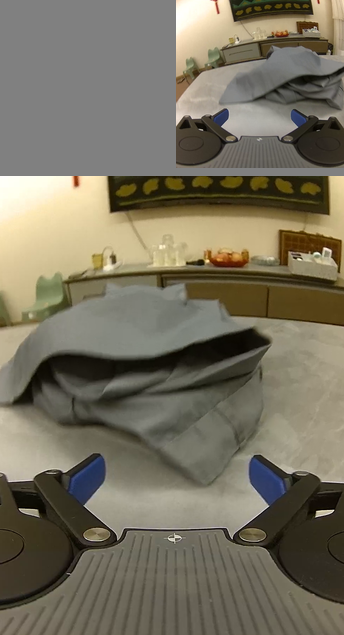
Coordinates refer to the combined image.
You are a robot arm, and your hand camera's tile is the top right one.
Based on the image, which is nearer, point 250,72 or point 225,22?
point 250,72

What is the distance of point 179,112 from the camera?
13.62 inches

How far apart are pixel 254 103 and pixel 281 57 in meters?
0.179

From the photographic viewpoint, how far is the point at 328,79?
9.68 inches

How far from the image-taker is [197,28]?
1.539 meters

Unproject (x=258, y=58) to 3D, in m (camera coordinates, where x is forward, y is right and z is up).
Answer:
(1.587, -0.029, 0.434)

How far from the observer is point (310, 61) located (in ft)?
0.907

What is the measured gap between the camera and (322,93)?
237mm

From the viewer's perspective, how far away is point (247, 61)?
5.341ft

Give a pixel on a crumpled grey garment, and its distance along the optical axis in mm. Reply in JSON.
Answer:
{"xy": [285, 77], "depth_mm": 253}

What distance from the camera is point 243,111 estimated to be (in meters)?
0.312

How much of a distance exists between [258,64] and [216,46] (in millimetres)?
1623

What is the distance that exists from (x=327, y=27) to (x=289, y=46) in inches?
44.36

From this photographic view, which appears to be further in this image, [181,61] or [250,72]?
[181,61]

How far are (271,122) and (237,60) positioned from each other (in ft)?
4.985

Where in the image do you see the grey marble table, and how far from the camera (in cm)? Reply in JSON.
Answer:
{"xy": [207, 93], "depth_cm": 43.9}

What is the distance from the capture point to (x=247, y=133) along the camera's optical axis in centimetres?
24.2

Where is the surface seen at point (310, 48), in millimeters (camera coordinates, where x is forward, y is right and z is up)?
(1405, 841, 600)

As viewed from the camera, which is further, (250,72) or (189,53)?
(189,53)

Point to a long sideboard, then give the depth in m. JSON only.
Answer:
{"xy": [282, 44], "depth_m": 1.421}
